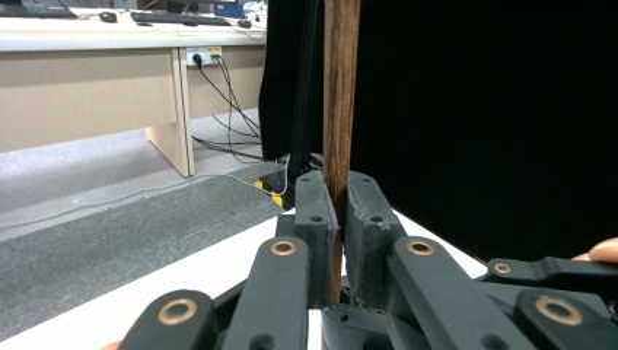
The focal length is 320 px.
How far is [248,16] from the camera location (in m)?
1.767

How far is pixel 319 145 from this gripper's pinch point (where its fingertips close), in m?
1.546

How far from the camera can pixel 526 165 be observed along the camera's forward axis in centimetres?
96.3

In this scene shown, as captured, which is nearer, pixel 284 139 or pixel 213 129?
pixel 284 139

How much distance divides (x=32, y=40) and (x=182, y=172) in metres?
0.854

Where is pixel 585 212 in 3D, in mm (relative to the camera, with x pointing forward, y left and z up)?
(895, -792, -104)

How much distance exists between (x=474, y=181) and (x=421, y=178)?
19.7 centimetres

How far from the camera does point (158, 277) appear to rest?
0.391m

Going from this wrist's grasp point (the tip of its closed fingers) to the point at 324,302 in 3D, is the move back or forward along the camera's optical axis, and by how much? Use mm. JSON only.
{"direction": "back", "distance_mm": 30}

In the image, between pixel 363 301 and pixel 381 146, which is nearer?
pixel 363 301

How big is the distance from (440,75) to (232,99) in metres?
1.015

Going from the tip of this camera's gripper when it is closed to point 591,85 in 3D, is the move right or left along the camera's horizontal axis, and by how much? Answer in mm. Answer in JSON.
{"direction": "right", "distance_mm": 724}

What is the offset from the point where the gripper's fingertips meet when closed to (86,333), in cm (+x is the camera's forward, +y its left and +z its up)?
(20.9, 23.8, -15.5)

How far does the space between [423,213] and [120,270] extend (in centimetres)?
118.5

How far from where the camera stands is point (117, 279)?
3.695ft

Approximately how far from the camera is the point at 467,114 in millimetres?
1045

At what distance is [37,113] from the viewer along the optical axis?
115.0 centimetres

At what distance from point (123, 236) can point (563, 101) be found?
1.604 meters

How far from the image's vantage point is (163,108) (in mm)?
1480

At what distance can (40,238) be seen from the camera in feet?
4.100

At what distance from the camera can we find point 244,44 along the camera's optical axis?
5.047 feet

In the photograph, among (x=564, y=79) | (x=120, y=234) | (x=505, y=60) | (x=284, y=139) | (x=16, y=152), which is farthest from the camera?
(x=16, y=152)

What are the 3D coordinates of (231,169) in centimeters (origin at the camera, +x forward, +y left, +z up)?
(184.3, 44.8, 3.4)

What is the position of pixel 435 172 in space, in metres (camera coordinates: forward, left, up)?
(1.192, -0.480, 0.011)

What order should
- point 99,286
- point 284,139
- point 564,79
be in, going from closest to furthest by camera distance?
point 564,79, point 99,286, point 284,139

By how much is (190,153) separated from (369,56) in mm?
1038

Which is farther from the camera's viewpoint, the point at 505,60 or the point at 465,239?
the point at 465,239
